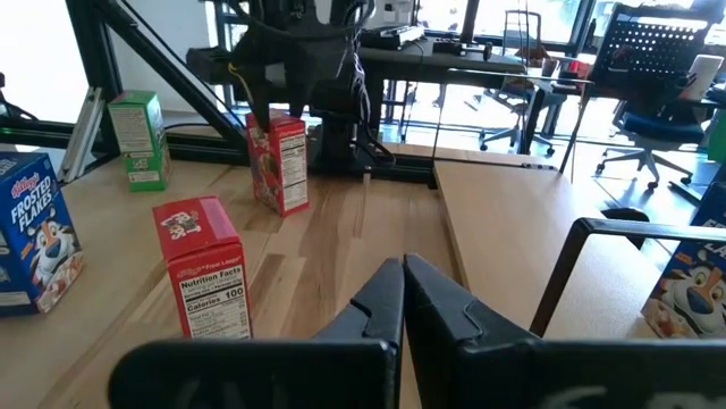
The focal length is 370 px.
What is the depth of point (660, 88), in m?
1.93
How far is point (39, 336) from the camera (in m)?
0.29
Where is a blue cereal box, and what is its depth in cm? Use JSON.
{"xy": [41, 255], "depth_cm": 30.1}
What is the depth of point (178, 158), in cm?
60.8
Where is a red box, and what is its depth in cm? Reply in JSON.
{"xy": [200, 242], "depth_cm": 21.7}
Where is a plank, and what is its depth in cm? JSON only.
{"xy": [513, 206], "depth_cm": 46.0}
